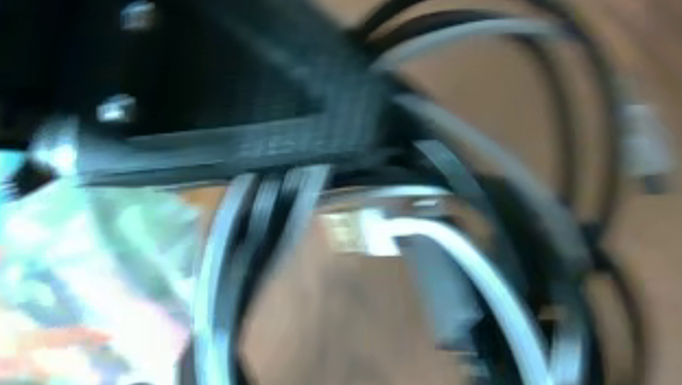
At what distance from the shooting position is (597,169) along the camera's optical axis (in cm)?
30.0

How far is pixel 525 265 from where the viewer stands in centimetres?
14.3

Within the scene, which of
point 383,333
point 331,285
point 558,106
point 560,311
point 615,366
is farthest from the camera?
point 331,285

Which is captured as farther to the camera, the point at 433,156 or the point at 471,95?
the point at 471,95

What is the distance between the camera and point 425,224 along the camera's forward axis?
147mm

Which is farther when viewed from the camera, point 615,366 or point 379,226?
point 615,366

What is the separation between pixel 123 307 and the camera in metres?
1.127

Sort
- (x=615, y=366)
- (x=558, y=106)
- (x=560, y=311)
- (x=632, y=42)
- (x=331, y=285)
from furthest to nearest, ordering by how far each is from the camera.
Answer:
(x=331, y=285) → (x=558, y=106) → (x=632, y=42) → (x=615, y=366) → (x=560, y=311)

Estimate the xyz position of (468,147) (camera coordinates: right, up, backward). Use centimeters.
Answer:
(2.7, 0.9, -15.0)

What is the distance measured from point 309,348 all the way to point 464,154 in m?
0.356

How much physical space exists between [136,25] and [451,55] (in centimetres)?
33.7

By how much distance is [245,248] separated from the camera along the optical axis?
0.165 metres

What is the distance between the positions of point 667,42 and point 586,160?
5.7cm

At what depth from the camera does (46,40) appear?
166mm

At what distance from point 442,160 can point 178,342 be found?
109.4cm

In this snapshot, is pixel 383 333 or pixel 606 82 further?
pixel 383 333

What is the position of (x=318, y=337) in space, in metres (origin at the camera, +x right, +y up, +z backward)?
(-0.015, -0.099, -0.475)

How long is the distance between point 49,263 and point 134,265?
12.4 cm

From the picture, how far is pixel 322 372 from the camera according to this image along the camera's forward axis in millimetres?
451

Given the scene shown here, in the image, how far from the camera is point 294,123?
151 mm

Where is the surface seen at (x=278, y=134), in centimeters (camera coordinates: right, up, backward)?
(-1.3, 1.2, -15.2)

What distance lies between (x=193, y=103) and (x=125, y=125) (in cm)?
1.6

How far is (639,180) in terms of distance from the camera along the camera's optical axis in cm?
27.6
